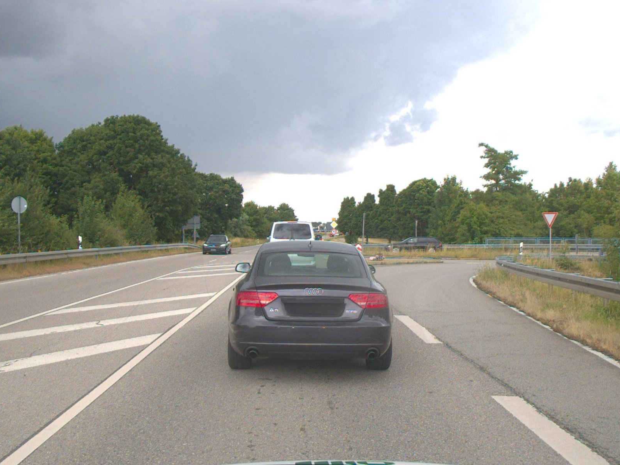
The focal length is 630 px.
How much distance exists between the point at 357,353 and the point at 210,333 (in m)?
4.01

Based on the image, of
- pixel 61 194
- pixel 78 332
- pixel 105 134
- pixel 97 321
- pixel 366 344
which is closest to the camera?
pixel 366 344

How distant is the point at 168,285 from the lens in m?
18.4

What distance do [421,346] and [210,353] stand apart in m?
2.81

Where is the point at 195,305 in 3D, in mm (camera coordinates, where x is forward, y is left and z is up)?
(13281, 2433, -1478)

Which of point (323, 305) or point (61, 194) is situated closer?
point (323, 305)

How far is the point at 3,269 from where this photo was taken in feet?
74.5

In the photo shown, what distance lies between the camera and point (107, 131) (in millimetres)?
59299

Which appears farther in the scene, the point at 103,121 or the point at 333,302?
the point at 103,121

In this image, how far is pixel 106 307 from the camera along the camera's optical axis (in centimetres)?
1269

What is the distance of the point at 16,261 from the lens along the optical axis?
70.3 feet

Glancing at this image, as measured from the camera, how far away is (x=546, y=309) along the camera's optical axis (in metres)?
11.9

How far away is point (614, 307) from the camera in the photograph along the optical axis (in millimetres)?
10601

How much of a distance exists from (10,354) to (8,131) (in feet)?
196

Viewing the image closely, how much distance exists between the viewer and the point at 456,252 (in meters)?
44.9

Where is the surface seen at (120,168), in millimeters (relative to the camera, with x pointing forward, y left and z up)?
(56786, 17191, 5536)

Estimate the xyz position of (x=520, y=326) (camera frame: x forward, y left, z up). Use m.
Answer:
(10.55, -3.54, -1.51)

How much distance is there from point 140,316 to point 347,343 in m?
6.46

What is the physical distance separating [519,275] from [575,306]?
7.30 meters

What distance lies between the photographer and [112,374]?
6.72 meters

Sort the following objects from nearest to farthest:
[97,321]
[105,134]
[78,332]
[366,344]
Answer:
[366,344] → [78,332] → [97,321] → [105,134]

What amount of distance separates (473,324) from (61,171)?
52.7 meters

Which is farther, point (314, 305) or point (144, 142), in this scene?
point (144, 142)
